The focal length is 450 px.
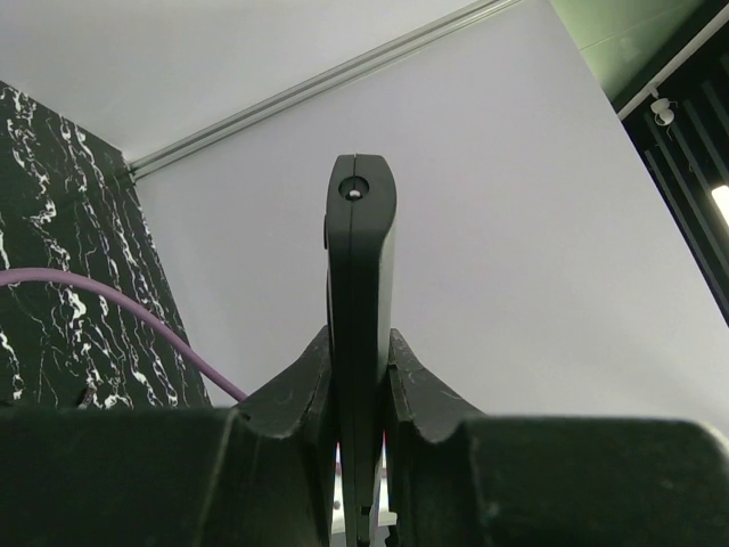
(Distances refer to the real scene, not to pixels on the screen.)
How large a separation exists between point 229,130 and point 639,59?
2.059 metres

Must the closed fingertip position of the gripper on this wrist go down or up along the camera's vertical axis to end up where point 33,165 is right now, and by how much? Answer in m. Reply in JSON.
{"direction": "up", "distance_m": 0.180}

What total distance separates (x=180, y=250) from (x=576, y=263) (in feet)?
2.632

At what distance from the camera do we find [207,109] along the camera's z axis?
89.5cm

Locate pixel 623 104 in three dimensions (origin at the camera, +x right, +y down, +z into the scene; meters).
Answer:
(1.363, -0.919, 2.326)

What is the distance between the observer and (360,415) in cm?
10.1

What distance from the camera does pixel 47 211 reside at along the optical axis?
0.616 meters

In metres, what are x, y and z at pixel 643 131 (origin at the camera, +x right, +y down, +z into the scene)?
(1.472, -0.777, 2.336)

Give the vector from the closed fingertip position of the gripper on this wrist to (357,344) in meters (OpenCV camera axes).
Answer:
(0.000, -0.006, -0.060)

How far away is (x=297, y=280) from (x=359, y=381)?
824mm

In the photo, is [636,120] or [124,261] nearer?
[124,261]

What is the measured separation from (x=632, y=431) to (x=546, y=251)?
0.886 m

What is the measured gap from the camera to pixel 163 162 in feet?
3.144

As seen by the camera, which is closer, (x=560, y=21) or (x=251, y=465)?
(x=251, y=465)

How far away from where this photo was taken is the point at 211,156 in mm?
958

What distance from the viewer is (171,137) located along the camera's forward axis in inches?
36.65

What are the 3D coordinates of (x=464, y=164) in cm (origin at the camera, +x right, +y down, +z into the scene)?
(19.7, -22.8, 89.4)

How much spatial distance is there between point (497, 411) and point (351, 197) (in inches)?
32.99

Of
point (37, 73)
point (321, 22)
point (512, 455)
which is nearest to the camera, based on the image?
point (512, 455)

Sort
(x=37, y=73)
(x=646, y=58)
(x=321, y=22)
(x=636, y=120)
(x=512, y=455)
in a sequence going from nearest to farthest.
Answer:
(x=512, y=455) < (x=37, y=73) < (x=321, y=22) < (x=646, y=58) < (x=636, y=120)

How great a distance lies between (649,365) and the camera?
0.812m

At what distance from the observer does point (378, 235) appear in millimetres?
78

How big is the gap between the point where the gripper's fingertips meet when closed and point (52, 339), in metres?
0.544

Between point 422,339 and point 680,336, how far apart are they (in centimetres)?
47.5

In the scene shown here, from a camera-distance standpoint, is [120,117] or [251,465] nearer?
[251,465]

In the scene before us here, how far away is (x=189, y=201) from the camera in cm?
95.2

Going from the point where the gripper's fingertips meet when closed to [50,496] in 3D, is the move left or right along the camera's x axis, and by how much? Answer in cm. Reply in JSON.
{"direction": "left", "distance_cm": 2.0}
